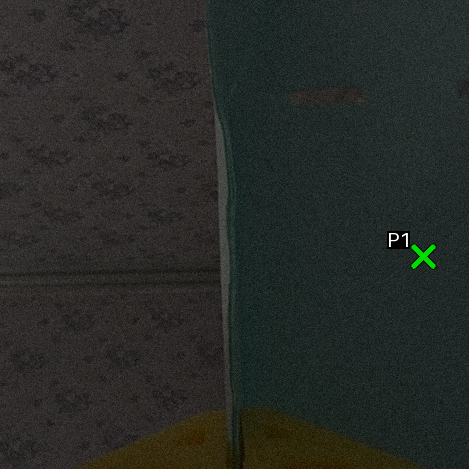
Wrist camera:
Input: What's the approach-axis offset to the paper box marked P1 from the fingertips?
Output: About 0.074 metres
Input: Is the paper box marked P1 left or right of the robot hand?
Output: Right
